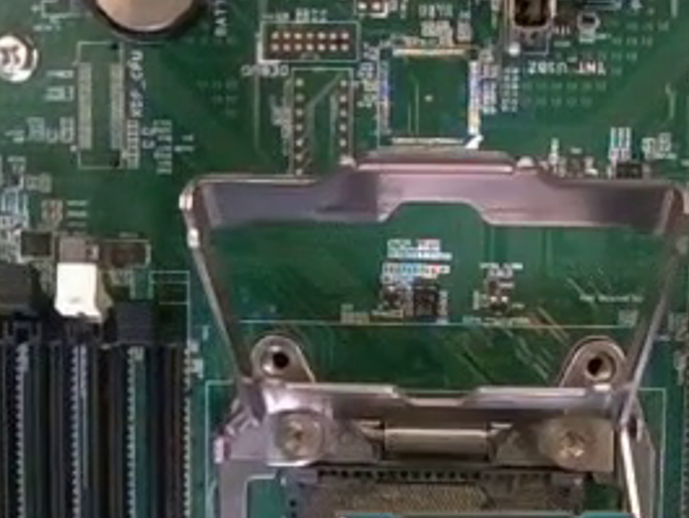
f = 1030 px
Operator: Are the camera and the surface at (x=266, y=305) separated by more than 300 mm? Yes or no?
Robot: no
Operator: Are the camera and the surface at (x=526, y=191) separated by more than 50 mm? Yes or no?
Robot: yes
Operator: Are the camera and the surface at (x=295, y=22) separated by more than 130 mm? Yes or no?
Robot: yes
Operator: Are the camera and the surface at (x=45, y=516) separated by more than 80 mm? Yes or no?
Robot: yes
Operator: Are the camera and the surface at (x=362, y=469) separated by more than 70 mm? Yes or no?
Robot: yes
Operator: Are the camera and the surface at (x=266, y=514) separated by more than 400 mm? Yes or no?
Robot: no
